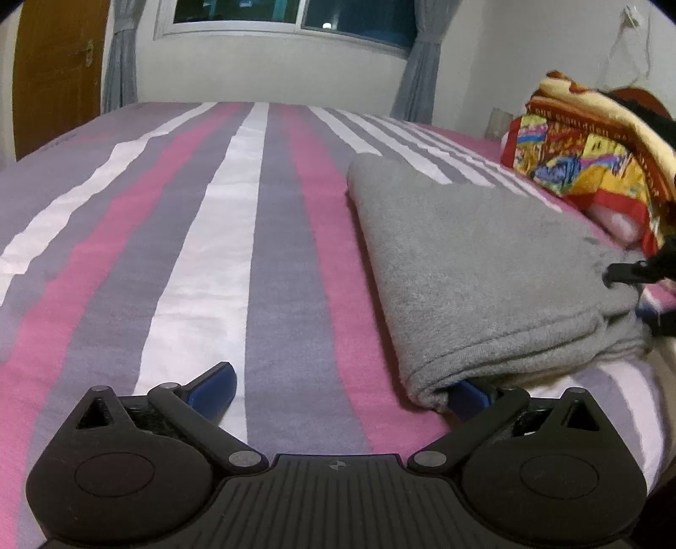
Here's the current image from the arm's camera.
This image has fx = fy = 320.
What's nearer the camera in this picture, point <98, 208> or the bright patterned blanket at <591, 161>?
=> point <98, 208>
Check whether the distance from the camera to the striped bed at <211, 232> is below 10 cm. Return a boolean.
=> false
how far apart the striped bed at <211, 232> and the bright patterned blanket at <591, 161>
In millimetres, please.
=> 872 mm
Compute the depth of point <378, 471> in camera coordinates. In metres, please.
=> 0.059 m
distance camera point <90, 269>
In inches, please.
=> 6.4 in
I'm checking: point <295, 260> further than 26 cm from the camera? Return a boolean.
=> false
